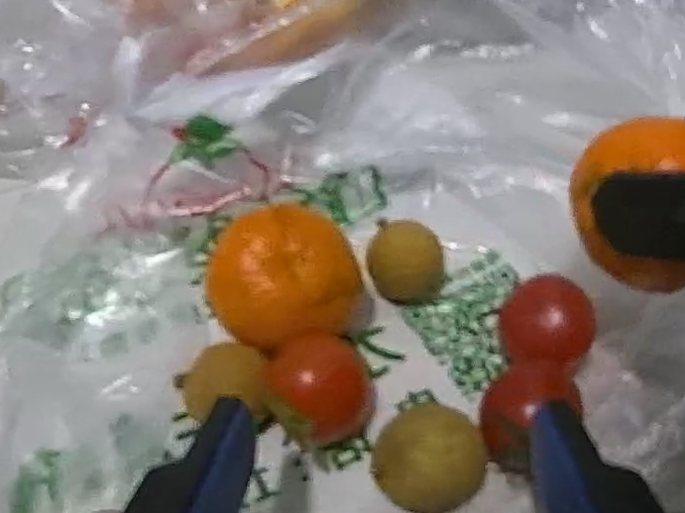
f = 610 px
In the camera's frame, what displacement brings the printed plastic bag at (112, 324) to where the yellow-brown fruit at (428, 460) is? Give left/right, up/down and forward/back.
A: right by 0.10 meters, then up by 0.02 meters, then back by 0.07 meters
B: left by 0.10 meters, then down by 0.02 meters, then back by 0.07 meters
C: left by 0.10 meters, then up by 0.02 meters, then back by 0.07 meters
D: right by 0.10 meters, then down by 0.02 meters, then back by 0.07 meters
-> D: right by 0.10 meters, then down by 0.02 meters, then back by 0.07 meters
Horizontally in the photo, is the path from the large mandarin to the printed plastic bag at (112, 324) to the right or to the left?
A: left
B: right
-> A: left
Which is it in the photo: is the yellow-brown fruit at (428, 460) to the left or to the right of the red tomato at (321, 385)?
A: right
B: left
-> A: right
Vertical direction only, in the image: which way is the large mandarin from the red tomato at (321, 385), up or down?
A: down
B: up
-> B: up
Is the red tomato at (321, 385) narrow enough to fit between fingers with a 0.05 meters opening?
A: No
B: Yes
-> B: Yes
